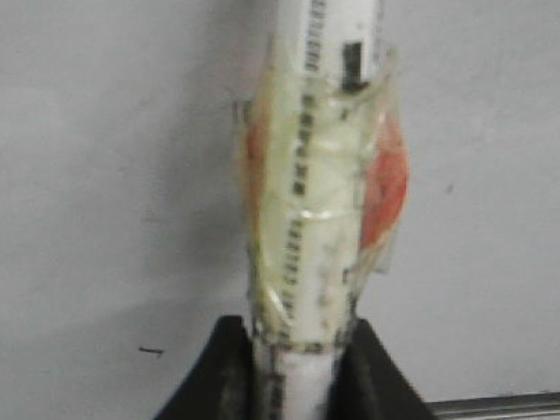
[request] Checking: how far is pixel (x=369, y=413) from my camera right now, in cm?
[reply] 8.5 cm
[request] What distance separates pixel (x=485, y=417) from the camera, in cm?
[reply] 19.7 cm
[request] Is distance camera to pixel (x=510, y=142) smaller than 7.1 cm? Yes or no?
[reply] no
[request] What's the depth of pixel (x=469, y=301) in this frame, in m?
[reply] 0.172 m
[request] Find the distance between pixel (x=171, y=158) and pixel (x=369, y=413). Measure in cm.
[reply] 6.8 cm
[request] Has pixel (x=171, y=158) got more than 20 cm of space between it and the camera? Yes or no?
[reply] no
